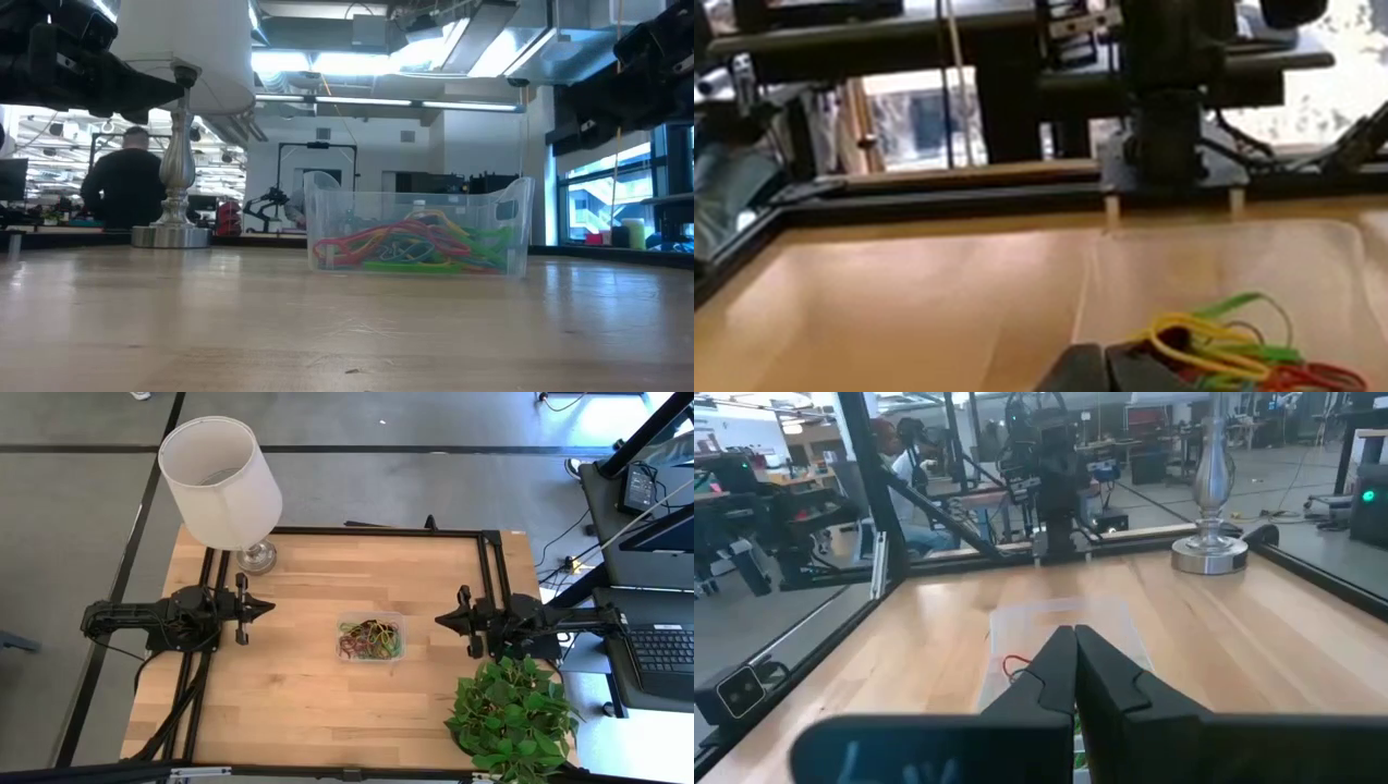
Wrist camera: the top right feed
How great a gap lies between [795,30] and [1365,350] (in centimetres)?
88.0

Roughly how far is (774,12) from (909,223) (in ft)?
1.81

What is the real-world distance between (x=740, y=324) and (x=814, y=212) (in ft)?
0.70

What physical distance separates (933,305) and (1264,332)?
22.3 centimetres

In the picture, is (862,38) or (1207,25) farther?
(862,38)

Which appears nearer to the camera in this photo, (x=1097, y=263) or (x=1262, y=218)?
(x=1097, y=263)

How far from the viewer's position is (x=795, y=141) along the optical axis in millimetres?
2447

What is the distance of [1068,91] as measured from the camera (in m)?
1.07

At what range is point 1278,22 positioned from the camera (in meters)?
0.57

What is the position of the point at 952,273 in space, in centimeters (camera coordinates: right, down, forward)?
(-6.7, 5.9, 64.5)

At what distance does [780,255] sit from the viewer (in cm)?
71.9

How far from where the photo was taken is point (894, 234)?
29.36 inches

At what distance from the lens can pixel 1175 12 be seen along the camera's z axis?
0.52 metres

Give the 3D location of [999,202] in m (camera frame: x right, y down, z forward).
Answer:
(-0.038, 0.007, 0.772)

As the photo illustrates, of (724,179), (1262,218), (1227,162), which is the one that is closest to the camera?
(1262,218)

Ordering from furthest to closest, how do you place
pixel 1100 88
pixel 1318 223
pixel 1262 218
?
pixel 1100 88 > pixel 1262 218 > pixel 1318 223

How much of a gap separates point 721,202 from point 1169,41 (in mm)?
2268

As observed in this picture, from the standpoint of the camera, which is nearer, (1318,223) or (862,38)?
(1318,223)

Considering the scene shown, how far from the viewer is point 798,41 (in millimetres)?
1117

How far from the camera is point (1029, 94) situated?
1.09 meters

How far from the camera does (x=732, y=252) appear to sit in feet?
2.27

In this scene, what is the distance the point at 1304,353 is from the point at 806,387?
0.29 meters

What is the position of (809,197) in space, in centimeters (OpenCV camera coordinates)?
(-22.5, 0.2, 82.9)
